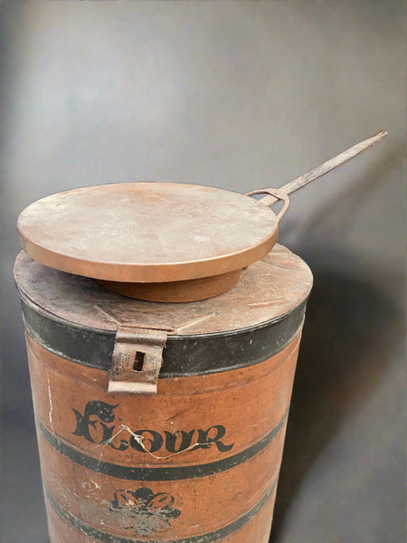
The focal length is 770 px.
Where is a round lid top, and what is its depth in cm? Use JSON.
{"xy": [191, 318], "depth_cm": 88.8}
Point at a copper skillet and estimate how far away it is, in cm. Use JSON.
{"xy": [161, 232], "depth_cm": 90.2}
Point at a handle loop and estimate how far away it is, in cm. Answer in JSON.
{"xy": [272, 201], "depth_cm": 109.0}
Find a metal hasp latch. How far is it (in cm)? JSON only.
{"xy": [137, 360], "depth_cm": 84.9}
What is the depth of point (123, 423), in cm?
88.9
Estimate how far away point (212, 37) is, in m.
1.323
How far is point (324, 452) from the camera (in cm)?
130.9
